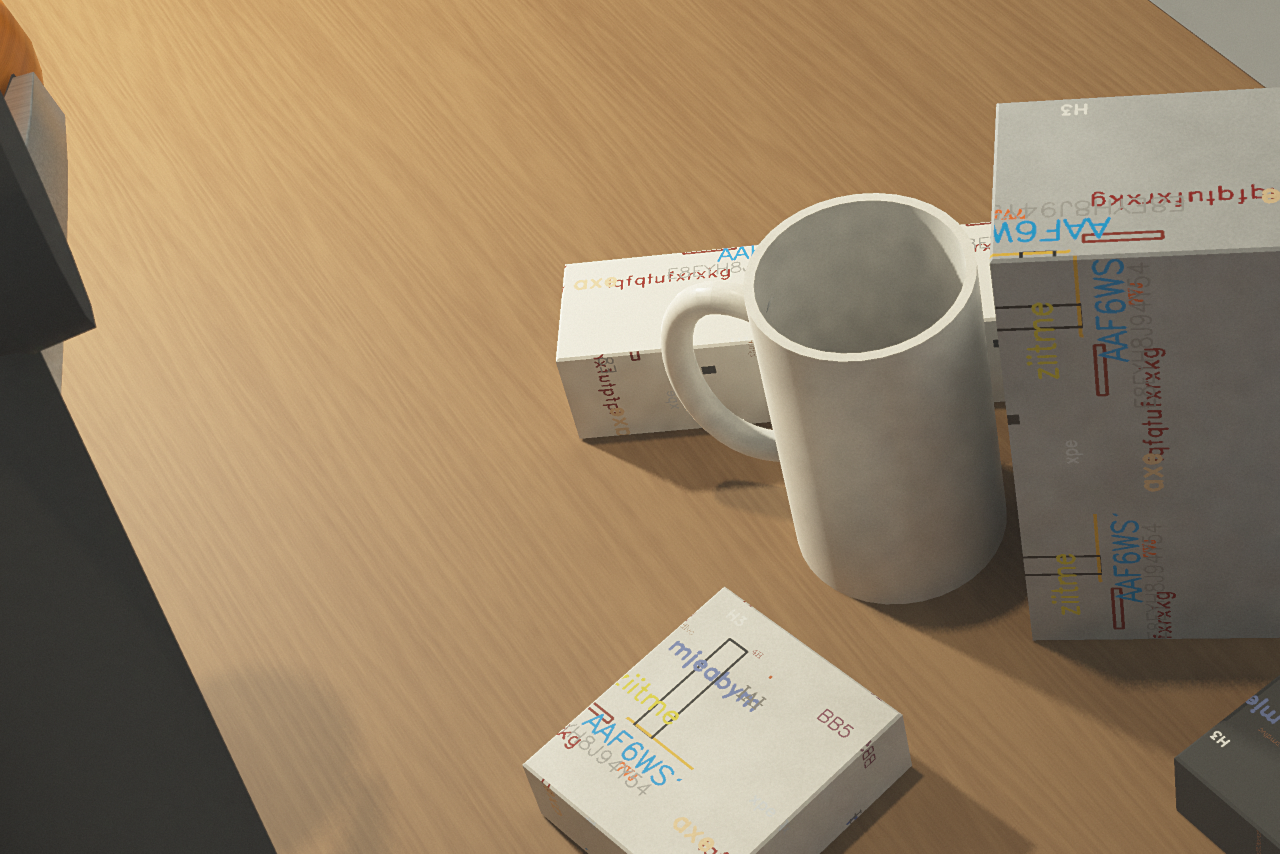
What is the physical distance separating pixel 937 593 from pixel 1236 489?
113mm

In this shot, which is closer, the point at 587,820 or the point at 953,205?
the point at 587,820

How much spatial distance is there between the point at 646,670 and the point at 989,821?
10.8 cm

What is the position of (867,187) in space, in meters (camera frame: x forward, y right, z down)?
(0.878, 0.081, -0.085)

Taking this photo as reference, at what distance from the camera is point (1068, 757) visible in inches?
27.84

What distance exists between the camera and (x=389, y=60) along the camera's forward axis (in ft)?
3.204

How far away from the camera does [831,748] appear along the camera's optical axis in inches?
27.22

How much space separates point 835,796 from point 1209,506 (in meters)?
0.131

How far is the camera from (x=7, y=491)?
38.4 cm

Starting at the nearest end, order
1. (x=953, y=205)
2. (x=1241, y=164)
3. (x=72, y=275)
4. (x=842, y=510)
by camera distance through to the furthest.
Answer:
(x=72, y=275) < (x=1241, y=164) < (x=842, y=510) < (x=953, y=205)

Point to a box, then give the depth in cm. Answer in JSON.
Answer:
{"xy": [721, 747], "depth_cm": 69.9}

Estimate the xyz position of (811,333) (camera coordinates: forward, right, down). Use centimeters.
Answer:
(74.7, 5.2, -2.8)

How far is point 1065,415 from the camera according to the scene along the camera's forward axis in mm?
658

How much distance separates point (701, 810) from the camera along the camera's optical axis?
68.6cm

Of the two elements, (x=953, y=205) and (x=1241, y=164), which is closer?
(x=1241, y=164)

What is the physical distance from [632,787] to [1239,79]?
1.187 feet

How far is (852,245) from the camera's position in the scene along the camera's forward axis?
0.728m

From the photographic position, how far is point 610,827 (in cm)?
68.8
